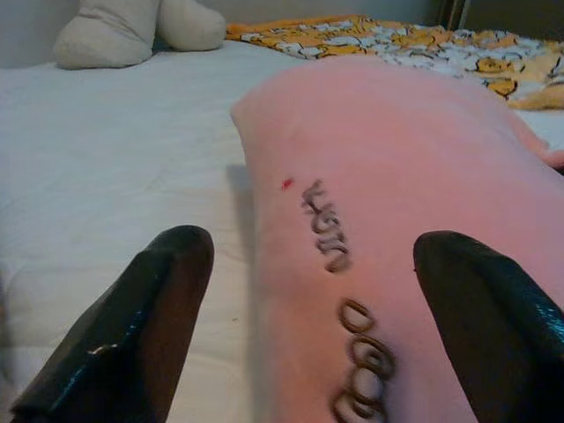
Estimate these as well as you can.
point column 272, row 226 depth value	21.2 cm
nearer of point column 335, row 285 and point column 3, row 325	point column 335, row 285
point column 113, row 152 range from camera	52.9 cm
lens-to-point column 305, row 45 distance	110.2 cm
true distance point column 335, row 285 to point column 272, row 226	6.8 cm
